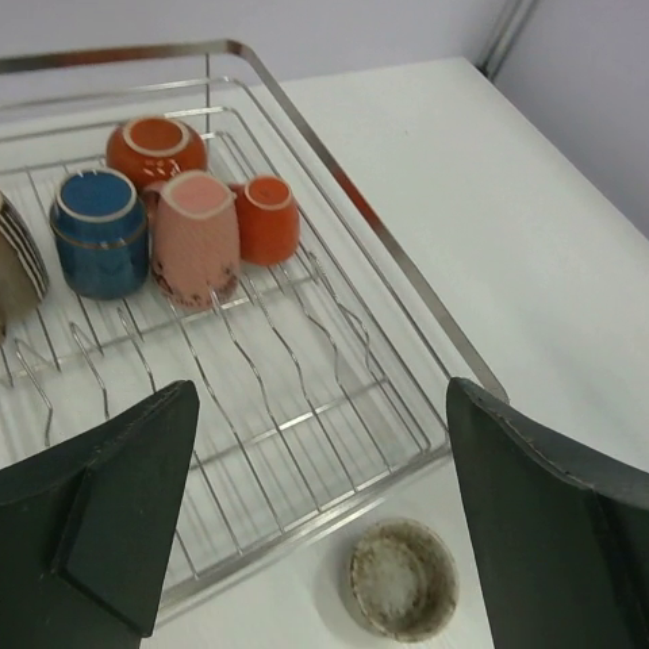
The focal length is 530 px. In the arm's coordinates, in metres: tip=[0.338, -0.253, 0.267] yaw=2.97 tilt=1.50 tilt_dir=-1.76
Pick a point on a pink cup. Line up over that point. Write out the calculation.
Pink cup: at (194, 219)
Where the gripper would land: (237, 565)
Gap right in the image ≈ -0.057 m
Gap up in the image ≈ 0.187 m
Image right, in the arm's axes = (cos(yaw), sin(yaw)) = (cos(2.97), sin(2.97)) = (-0.985, 0.171)
Image up, in the arm's axes = (-sin(yaw), cos(yaw)) = (-0.171, -0.985)
Move = gap right · image right + gap up · image up = -0.057 · (-0.985, 0.171) + 0.187 · (-0.171, -0.985) = (0.024, -0.194) m
New position = tip + move = (0.338, -0.253) + (0.024, -0.194) = (0.362, -0.447) m
Length of the move = √(0.024² + (-0.194)²) = 0.195 m
Lined up to begin with (within 0.02 m)? 0.195 ≥ 0.02, so no
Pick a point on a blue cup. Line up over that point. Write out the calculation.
Blue cup: at (98, 210)
Where the gripper would land: (237, 565)
Gap right in the image ≈ -0.118 m
Gap up in the image ≈ 0.189 m
Image right, in the arm's axes = (cos(yaw), sin(yaw)) = (cos(2.97), sin(2.97)) = (-0.985, 0.171)
Image up, in the arm's axes = (-sin(yaw), cos(yaw)) = (-0.171, -0.985)
Move = gap right · image right + gap up · image up = -0.118 · (-0.985, 0.171) + 0.189 · (-0.171, -0.985) = (0.084, -0.206) m
New position = tip + move = (0.338, -0.253) + (0.084, -0.206) = (0.422, -0.459) m
Length of the move = √(0.084² + (-0.206)²) = 0.222 m
Lined up to begin with (within 0.02 m)? 0.222 ≥ 0.02, so no
